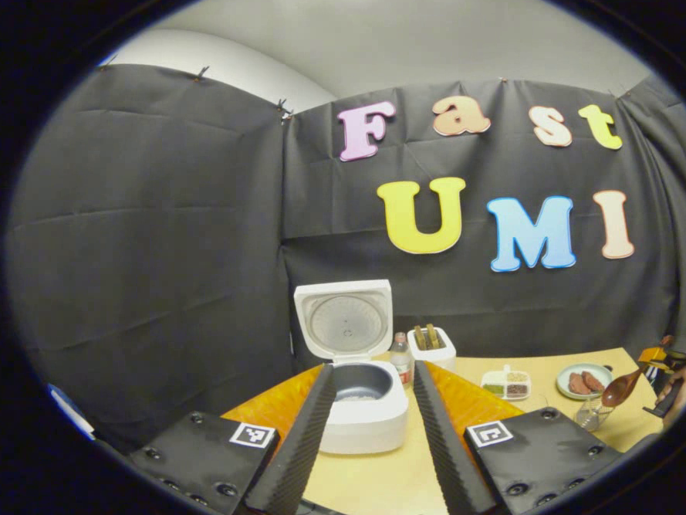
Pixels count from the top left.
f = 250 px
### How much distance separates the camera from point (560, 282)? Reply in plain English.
The z-distance from the camera to point (560, 282) is 66.0 centimeters.

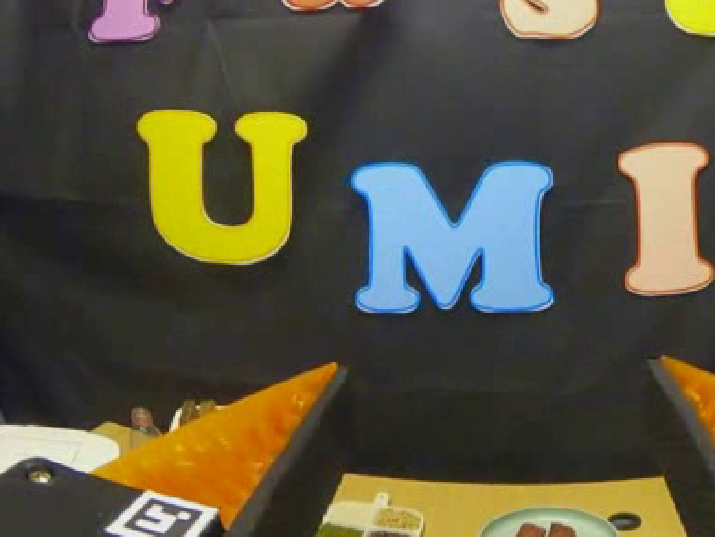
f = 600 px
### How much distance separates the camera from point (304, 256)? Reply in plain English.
The z-distance from the camera to point (304, 256) is 109.0 centimeters.

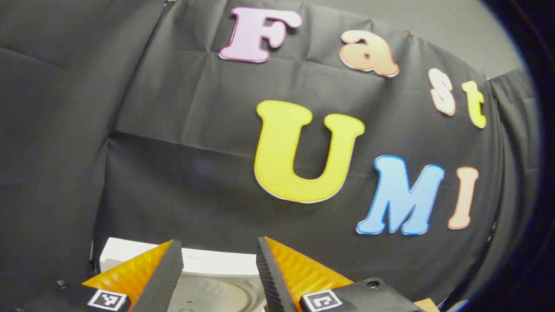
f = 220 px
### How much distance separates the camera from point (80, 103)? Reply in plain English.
The z-distance from the camera to point (80, 103) is 43.7 centimeters.

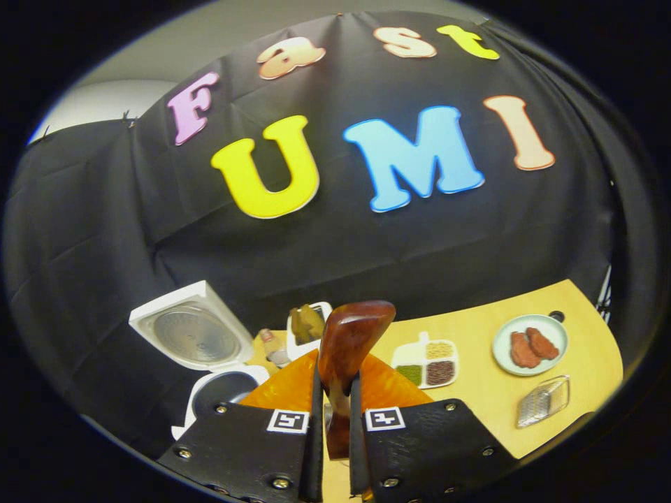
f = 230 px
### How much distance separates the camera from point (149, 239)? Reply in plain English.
The z-distance from the camera to point (149, 239) is 67.2 centimeters.

